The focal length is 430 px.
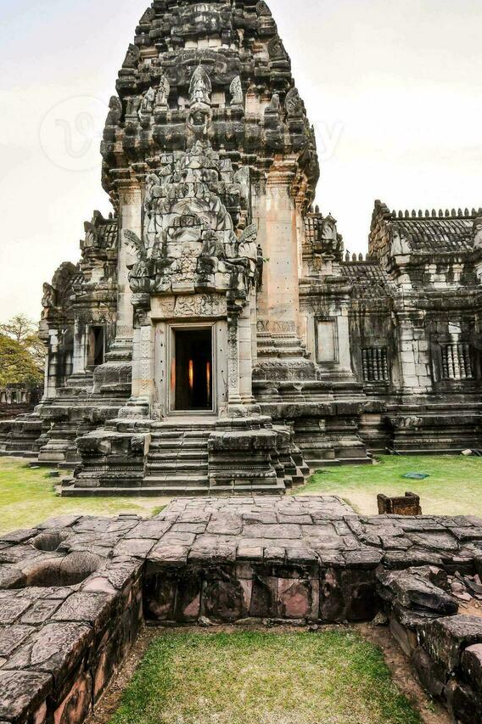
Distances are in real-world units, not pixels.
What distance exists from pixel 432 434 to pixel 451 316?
3.98 m

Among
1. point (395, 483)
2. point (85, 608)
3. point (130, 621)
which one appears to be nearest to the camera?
point (85, 608)

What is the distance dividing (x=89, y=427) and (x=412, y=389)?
9815mm

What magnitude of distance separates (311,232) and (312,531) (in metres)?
11.9

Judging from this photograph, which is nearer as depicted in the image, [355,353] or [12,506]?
[12,506]

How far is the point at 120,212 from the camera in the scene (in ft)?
42.8

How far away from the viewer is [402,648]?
328 cm

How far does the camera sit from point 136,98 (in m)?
13.6

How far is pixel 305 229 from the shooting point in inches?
573

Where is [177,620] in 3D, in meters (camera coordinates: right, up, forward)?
(-0.53, -2.18, 3.71)

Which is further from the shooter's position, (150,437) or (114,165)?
(114,165)

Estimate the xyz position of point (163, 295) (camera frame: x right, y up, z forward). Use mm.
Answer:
(-1715, 1467, 9440)

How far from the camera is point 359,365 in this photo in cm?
1472

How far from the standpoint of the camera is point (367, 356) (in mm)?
14747

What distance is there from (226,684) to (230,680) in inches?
1.8

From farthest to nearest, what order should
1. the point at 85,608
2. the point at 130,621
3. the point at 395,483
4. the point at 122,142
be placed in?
the point at 122,142 > the point at 395,483 > the point at 130,621 > the point at 85,608

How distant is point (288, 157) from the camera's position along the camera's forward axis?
12.8 m

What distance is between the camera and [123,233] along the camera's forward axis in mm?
12548

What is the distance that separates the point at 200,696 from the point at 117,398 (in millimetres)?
9182

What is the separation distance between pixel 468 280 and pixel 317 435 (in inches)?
321

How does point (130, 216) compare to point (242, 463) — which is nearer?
point (242, 463)

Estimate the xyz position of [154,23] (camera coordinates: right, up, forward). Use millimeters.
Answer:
(-3161, 12302, 15191)

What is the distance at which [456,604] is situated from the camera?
3.22 m
